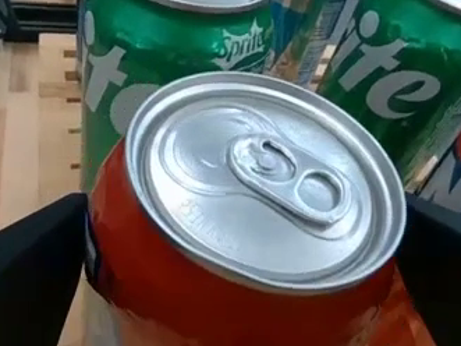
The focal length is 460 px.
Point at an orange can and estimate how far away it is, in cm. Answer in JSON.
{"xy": [244, 242], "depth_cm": 7.5}
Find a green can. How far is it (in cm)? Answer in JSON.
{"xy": [169, 31], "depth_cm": 13.2}
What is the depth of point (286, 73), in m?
0.305
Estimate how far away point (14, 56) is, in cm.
56.6
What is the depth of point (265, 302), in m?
0.072
